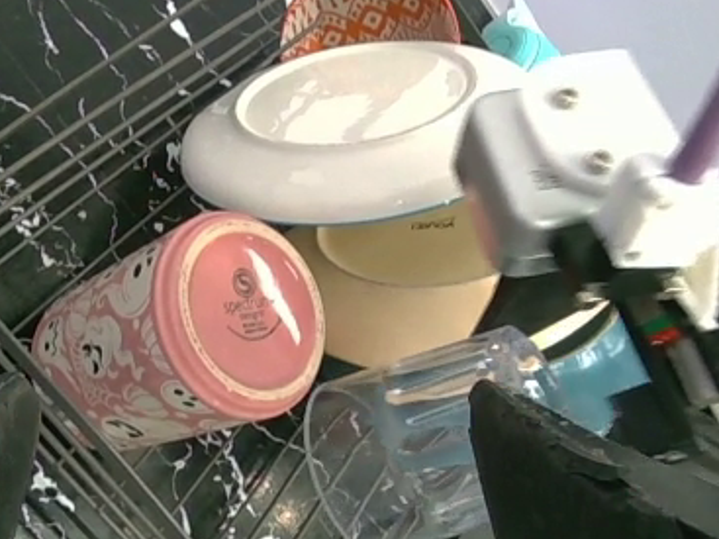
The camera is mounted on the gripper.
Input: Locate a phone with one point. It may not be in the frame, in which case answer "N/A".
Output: N/A
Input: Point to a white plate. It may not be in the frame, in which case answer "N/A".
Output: (328, 134)
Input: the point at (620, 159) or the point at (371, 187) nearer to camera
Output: the point at (620, 159)
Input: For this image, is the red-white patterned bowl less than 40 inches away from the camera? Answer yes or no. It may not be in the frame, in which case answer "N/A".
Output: yes
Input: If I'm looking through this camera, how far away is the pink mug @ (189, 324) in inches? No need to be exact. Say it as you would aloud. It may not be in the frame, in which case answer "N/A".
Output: eleven inches
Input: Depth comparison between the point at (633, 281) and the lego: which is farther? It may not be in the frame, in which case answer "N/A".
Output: N/A
